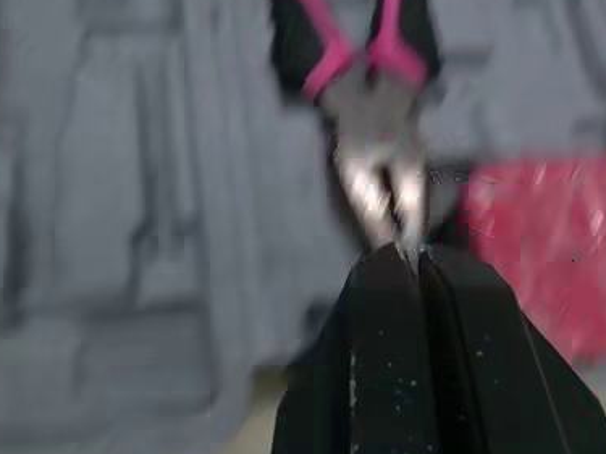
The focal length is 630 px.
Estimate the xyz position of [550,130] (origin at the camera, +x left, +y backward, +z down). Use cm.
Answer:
(-7.5, -18.6, -2.9)

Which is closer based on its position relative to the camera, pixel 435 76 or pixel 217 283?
pixel 217 283

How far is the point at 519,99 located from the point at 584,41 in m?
0.033

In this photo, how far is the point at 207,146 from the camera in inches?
6.37

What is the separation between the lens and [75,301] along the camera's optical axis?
0.155 m

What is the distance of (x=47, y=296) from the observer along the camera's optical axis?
0.515 ft

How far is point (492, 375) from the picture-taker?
6.2 centimetres

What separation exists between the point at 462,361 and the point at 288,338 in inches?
3.60

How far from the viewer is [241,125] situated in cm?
16.7

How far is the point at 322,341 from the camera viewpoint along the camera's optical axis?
73 mm

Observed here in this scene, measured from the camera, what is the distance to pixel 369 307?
7.1 cm

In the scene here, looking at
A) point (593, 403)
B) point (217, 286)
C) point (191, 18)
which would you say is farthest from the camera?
point (191, 18)

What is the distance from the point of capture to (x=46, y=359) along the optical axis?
15.5cm

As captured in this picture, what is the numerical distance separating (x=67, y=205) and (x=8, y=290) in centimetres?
2.3

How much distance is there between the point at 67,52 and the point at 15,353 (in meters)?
0.083

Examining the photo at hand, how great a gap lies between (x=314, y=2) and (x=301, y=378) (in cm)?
13.9

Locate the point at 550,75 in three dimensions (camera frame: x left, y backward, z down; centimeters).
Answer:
(-7.8, -19.2, -4.8)

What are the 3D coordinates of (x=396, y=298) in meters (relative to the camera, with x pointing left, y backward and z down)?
(-0.011, -0.073, 0.008)

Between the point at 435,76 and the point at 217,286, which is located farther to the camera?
the point at 435,76

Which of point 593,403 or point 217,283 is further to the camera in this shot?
point 217,283

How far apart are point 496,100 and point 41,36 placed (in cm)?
13.3

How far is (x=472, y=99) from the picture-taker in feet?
0.617

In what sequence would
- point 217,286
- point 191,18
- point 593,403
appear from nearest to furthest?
1. point 593,403
2. point 217,286
3. point 191,18
